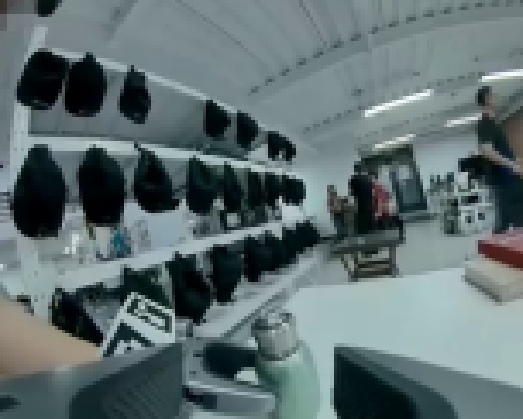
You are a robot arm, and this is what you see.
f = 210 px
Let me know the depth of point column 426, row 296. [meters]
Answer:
Estimated at 0.38 metres.
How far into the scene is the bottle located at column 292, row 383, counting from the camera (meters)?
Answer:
Somewhere near 0.18 metres.
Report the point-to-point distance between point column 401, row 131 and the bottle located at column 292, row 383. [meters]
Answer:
Approximately 6.34 metres.
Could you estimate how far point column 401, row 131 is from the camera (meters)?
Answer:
Close to 4.85 metres.
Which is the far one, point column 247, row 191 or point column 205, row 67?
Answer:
I'd go with point column 205, row 67.
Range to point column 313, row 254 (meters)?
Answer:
Depth: 1.97 metres.
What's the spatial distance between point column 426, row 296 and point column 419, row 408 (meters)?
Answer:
roughly 0.52 metres
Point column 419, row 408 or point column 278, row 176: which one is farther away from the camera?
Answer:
It would be point column 278, row 176.
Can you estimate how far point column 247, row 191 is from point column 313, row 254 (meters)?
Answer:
~1.01 metres
